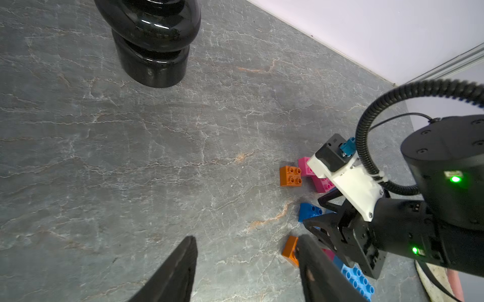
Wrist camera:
> Estimate the vertical offset, in the end effector's frame, from the end-effector axis to the glossy black pot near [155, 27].
A. 113 mm down
B. 113 mm up
B. 113 mm up
> Estimate how far the glossy black pot sits to the left or right of the gripper tips.
A. 92 mm right
B. 92 mm left
B. 92 mm left
> Approach-axis distance from fingertips to the glossy black pot, please.
A. 147 mm
B. 241 mm
A. 147 mm
